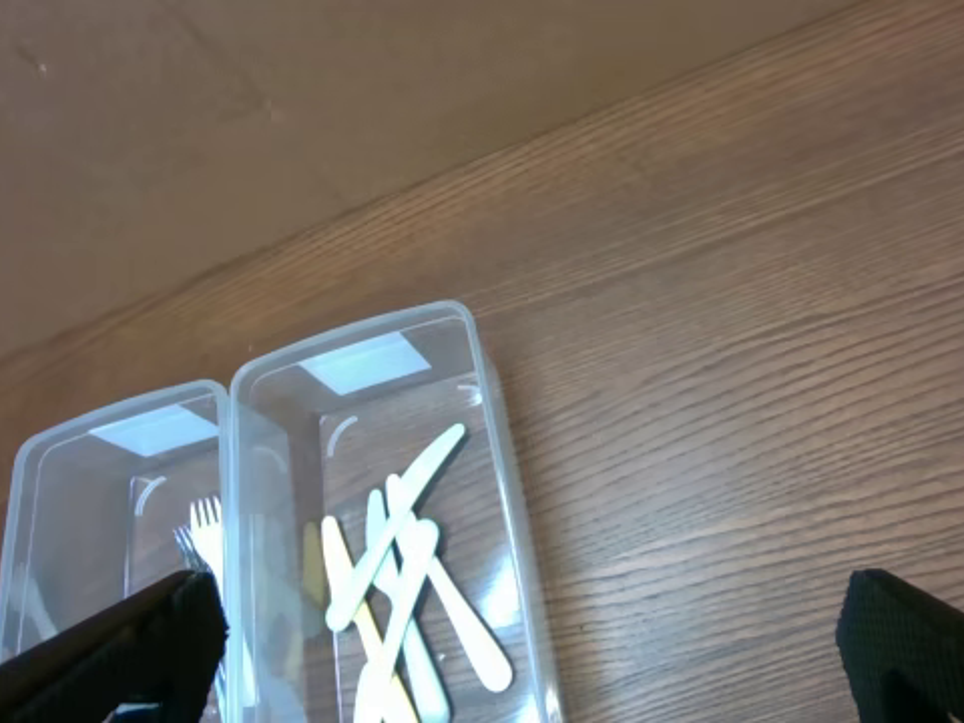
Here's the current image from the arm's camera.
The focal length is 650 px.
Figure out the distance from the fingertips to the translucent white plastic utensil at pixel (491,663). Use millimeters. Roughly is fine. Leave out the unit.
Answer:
380
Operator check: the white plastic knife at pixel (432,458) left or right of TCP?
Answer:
left
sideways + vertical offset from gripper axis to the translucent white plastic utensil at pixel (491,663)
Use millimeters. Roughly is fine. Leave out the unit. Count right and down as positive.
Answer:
[-23, 295]
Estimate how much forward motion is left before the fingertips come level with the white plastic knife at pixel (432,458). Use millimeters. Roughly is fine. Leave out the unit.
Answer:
348
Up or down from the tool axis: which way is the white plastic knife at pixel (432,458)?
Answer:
down
